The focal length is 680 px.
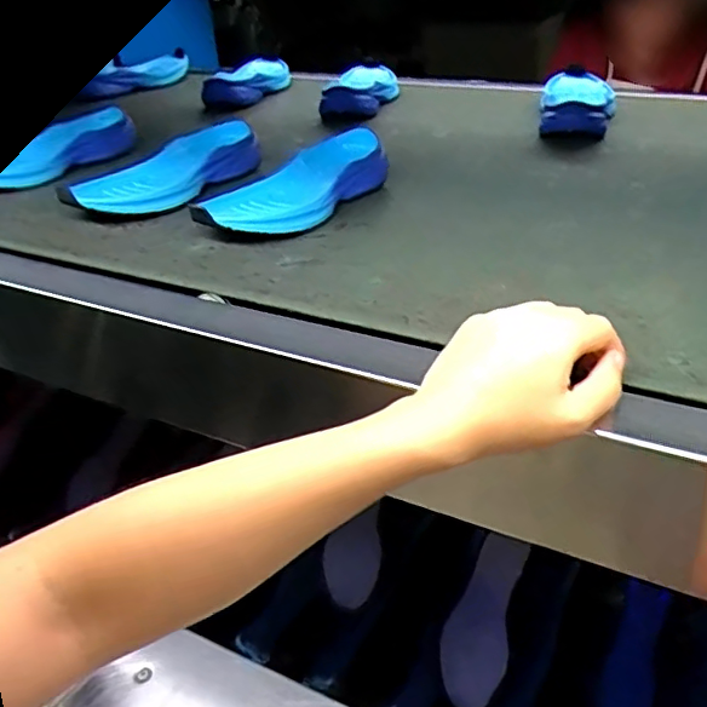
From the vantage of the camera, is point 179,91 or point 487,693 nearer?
point 487,693

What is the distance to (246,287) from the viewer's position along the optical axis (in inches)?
19.66

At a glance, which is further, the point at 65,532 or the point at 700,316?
the point at 700,316

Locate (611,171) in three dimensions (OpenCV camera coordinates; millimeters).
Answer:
(261, -184, 681)

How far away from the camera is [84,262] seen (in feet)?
1.83

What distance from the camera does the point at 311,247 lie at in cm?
54.8

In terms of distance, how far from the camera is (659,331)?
0.43 meters

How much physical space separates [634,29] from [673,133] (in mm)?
1089

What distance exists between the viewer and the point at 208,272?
1.688 ft

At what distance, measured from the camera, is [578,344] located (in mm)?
343

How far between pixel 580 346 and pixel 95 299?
337mm

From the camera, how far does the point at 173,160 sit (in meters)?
0.66

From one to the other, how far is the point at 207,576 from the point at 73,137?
0.60m

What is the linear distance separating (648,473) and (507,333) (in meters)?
0.41

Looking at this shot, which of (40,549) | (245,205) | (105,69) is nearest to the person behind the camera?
(40,549)

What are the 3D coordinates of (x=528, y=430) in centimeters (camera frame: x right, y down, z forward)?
(8.6, 3.8, 33.4)

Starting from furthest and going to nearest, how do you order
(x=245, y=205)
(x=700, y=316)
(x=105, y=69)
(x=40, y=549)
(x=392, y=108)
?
(x=105, y=69), (x=392, y=108), (x=245, y=205), (x=700, y=316), (x=40, y=549)

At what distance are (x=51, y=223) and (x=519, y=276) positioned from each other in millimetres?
443

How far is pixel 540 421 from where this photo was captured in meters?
0.33

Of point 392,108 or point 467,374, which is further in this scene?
point 392,108

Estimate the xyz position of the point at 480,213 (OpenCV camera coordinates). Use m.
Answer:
(0.111, -0.123, 0.594)

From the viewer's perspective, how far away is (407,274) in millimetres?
510

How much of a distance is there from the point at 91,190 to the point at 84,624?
43.5 cm
